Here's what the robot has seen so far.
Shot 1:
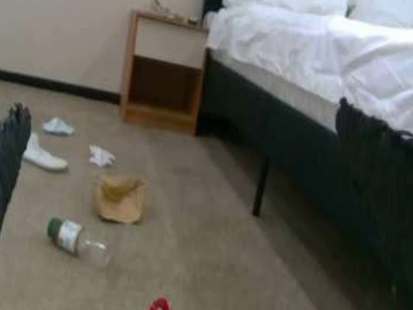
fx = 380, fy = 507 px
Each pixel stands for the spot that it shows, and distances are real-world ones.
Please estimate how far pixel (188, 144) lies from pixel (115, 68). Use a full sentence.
The segment joining pixel (188, 144) and pixel (115, 68) has a length of 2.1 ft.

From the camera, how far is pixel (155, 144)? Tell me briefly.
The range from the camera to pixel (155, 144) is 5.8 ft.

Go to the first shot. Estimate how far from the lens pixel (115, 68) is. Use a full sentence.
The estimated depth of pixel (115, 68) from the camera is 7.1 ft.

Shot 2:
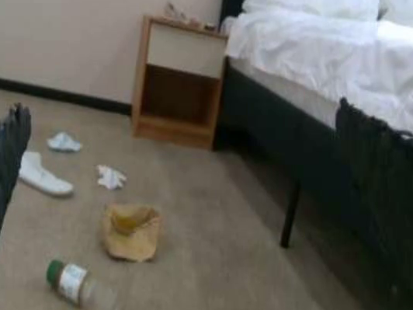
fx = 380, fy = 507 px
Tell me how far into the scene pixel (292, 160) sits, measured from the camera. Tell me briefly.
The camera is separated from pixel (292, 160) by 4.2 ft.

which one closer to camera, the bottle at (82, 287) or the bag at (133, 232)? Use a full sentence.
Of the two, the bottle at (82, 287) and the bag at (133, 232), the one nearest the camera is the bottle.

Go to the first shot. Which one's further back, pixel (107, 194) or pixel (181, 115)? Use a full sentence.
Between pixel (107, 194) and pixel (181, 115), the one lying at greater depth is pixel (181, 115).

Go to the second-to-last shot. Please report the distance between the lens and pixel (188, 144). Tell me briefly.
The distance from the camera to pixel (188, 144) is 6.3 ft.

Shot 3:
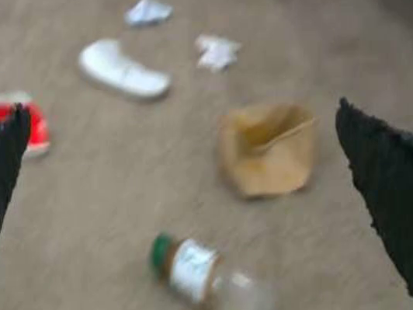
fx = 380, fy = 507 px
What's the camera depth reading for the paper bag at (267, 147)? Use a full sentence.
Measured from the camera, the paper bag at (267, 147) is 2.3 ft away.

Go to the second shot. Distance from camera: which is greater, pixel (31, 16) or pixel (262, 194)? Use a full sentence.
From the camera's viewpoint, the farther of pixel (31, 16) and pixel (262, 194) is pixel (31, 16).

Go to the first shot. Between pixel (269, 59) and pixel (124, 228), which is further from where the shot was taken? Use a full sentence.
In terms of distance to the camera, between pixel (124, 228) and pixel (269, 59) the larger belongs to pixel (269, 59).

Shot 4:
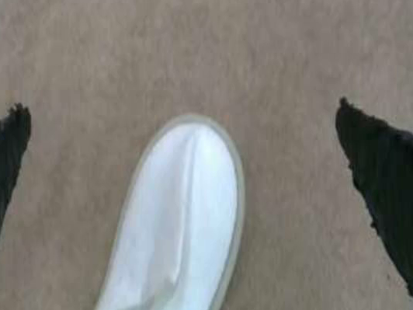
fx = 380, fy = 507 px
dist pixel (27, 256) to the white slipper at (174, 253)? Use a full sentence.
The vector from pixel (27, 256) to the white slipper at (174, 253) has a length of 0.6 ft.

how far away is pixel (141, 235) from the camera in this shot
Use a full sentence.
In this image, the depth of pixel (141, 235) is roughly 1.1 ft.

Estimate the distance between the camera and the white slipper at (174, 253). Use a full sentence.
From the look of it, the white slipper at (174, 253) is 1.0 ft from the camera.

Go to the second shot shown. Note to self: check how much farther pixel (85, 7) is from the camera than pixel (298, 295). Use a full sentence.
Along the optical axis, pixel (85, 7) is offset behind pixel (298, 295) by 2.8 ft.

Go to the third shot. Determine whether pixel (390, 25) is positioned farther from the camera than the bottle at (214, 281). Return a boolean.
True

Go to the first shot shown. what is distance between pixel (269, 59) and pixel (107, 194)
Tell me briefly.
The straight-line distance between pixel (269, 59) and pixel (107, 194) is 2.1 ft.

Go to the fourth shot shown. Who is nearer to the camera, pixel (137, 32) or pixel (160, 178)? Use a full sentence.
Of pixel (160, 178) and pixel (137, 32), the one nearer the lens is pixel (160, 178).

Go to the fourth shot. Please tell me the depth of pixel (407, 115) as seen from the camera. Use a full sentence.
From the look of it, pixel (407, 115) is 1.1 ft from the camera.

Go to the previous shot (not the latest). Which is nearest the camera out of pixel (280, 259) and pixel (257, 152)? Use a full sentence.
Weighing pixel (280, 259) against pixel (257, 152) for camera distance, the nearer is pixel (280, 259).

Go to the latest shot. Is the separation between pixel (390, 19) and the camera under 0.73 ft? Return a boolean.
False

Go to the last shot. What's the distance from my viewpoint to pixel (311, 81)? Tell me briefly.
The distance from the camera to pixel (311, 81) is 1.2 ft.

